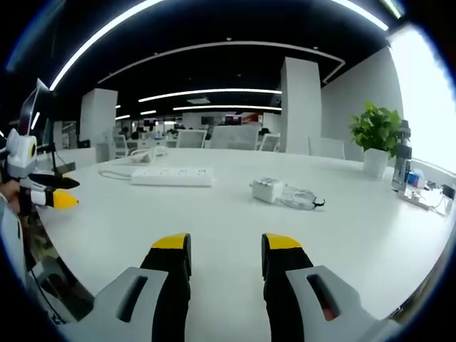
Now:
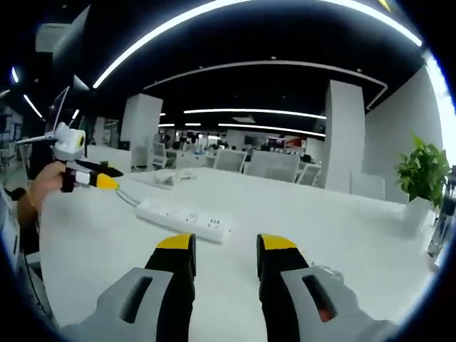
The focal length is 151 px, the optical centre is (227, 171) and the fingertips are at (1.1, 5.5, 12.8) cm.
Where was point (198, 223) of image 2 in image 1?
[188, 174]
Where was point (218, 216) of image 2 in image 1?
[203, 169]
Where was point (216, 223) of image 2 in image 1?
[204, 171]
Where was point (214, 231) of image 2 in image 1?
[203, 178]
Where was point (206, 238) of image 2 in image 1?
[197, 185]
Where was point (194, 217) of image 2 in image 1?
[184, 171]
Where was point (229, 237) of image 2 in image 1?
[216, 184]
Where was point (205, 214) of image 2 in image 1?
[192, 168]
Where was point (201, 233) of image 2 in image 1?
[192, 182]
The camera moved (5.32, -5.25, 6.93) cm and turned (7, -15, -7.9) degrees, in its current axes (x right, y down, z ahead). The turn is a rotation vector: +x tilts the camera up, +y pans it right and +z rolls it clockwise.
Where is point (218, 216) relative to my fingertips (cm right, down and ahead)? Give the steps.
Same point in image 1: (203, 169)
Lens distortion: too large to triangulate
Depth by eye ≈ 28.8 cm
Right of the camera ≈ -1.7 cm
Down from the camera ≈ 9.0 cm
From the fingertips = (right, down, depth) - fingertips = (-1.7, 9.0, 28.8) - (1.1, 5.5, 12.8) = (-2.8, 3.5, 16.0) cm
Between the fingers? no
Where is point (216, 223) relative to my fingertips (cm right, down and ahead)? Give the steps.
Same point in image 1: (204, 171)
Lens distortion: small
Corrected for the turn = (204, 171) rotated by (-7, 15, 7.9) degrees = (243, 189)
Shift in y = 189 - 223 = -34 px
Pixels from centre = 189 - 171 = 18 px
Depth = (focal length * move down - pixels from centre * move ahead) / shift = (151 * (-5.25) - 18 * 6.93) / (-34) = (-792.75 - 124.74) / (-34) = -917.49 / (-34) = 27.0 cm
Right of the camera ≈ -1.9 cm
Down from the camera ≈ 9.8 cm
From the fingertips = (right, down, depth) - fingertips = (-1.9, 9.8, 27.0) - (1.1, 5.5, 12.8) = (-3.0, 4.3, 14.2) cm
Between the fingers? no
